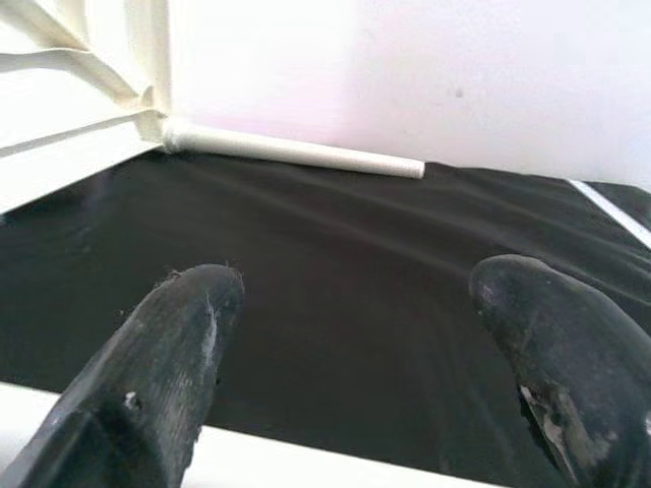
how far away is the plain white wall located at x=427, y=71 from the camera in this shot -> 60.5 cm.
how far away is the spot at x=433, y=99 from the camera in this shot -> 61.4 cm.
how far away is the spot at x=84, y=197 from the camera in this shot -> 40.8 cm.
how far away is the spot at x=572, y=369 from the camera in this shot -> 6.7 cm.
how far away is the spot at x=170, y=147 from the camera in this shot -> 58.3 cm.
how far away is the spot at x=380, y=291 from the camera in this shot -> 31.4 cm.
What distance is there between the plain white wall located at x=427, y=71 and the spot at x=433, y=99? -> 4.0 cm.
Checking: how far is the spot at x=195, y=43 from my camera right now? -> 63.7 cm.
